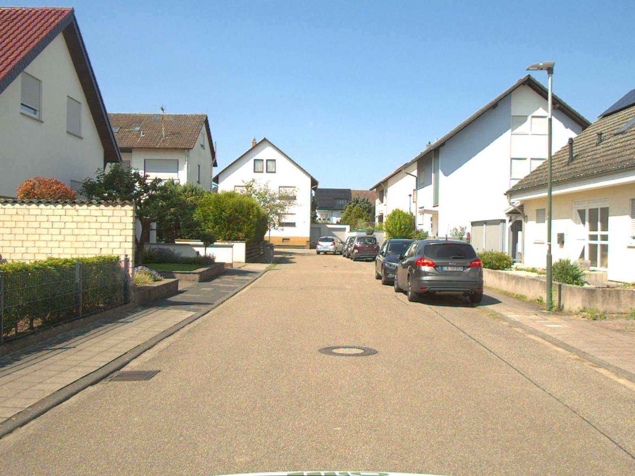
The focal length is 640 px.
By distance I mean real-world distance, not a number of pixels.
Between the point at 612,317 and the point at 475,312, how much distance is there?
2.69 meters

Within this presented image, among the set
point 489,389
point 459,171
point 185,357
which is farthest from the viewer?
point 459,171

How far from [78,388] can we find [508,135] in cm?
3985

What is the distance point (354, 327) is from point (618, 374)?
14.2ft

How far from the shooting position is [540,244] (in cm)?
2541

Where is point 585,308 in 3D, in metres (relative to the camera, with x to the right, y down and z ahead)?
(5.43, 1.37, 13.12)

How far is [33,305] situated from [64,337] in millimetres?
643

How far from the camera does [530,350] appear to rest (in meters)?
9.18

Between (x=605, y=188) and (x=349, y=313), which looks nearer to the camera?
(x=349, y=313)

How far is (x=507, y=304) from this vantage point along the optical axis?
15179mm

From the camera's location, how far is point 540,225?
2562cm

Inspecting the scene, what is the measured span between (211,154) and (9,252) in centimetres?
4309

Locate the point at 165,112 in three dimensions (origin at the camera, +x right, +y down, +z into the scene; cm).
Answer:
(-1111, -873, 4662)

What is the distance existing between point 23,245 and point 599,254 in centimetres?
1652

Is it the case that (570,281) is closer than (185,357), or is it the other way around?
(185,357)

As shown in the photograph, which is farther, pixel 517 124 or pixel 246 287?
pixel 517 124

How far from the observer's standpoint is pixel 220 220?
114ft

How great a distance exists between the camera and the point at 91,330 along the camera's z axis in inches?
395

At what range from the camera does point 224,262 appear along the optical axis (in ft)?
94.9

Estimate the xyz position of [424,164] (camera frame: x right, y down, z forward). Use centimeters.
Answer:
(843, -554, 5084)

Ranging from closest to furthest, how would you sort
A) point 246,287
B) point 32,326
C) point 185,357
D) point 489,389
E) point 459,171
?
point 489,389 → point 185,357 → point 32,326 → point 246,287 → point 459,171

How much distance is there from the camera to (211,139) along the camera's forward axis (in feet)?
176

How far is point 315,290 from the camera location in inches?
708
